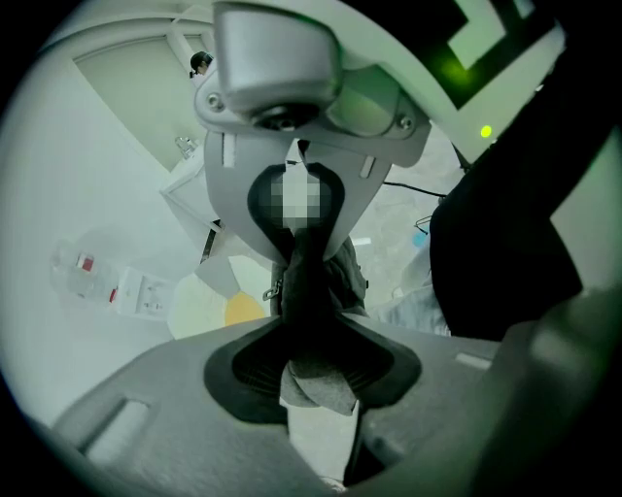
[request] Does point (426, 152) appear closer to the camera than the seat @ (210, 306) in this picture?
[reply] No
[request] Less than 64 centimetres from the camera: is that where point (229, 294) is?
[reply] No
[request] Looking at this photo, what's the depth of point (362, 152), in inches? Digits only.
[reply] 2.7
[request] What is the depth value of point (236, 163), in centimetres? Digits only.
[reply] 6.6
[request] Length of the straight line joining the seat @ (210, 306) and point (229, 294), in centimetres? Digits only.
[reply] 16.8
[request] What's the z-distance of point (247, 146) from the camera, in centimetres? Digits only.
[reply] 6.1
